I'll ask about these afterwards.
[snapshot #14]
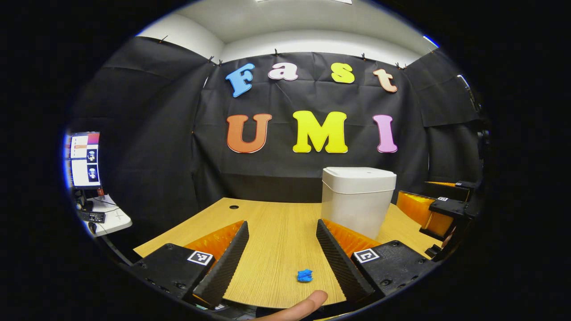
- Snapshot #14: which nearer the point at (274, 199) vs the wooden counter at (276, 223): The wooden counter at (276, 223)
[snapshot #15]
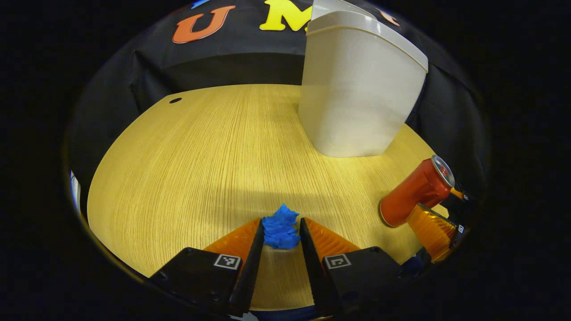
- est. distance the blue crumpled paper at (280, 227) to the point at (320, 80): 8.0 inches
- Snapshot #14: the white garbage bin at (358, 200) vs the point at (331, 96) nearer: The white garbage bin at (358, 200)
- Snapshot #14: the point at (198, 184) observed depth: 32.5 inches
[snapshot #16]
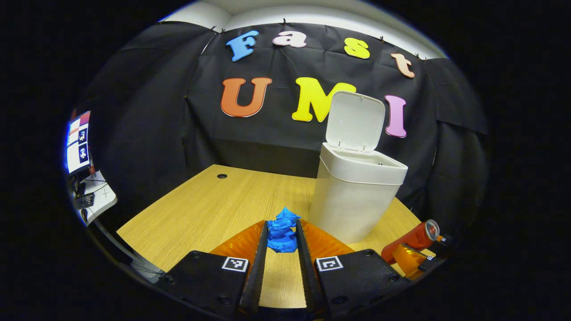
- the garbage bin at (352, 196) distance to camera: 9.6 inches
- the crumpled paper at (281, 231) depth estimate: 5.0 inches
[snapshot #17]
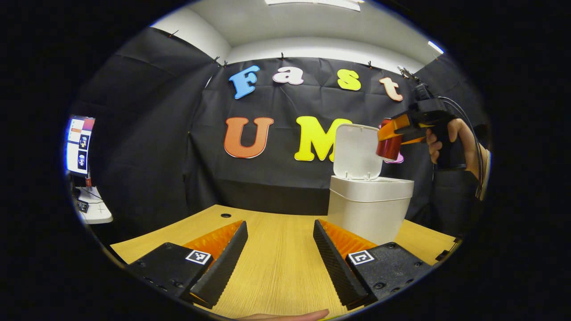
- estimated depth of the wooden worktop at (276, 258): 12.0 inches
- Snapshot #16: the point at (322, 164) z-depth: 13.4 inches
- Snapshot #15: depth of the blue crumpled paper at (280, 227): 4.7 inches
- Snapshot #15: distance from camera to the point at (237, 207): 5.6 inches
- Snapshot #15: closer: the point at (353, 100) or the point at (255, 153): The point at (353, 100)
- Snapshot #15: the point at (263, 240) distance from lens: 4.3 inches
